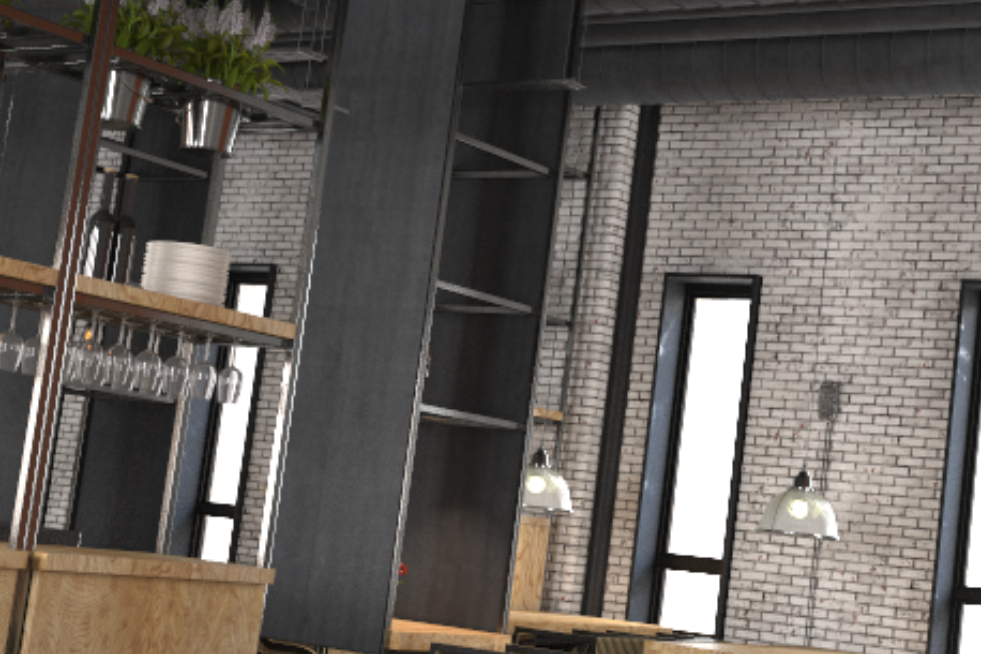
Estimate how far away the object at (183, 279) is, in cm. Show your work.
Endpoints: (140, 281), (227, 281)
True size: about 34.9 cm
Size in pixels = 227 - 140 = 87 px
Focal length: about 1900 px
Depth = focal length * true size / size in pixels = 1900 * 34.9 / 87 = 762.2 cm
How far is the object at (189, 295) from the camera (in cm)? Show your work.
Endpoints: (148, 290), (225, 298)
True size: about 31.4 cm
Size in pixels = sqrt((225 - 148)^2 + (298 - 290)^2) = 77 px
Depth = focal length * true size / size in pixels = 1900 * 31.4 / 77 = 774.8 cm
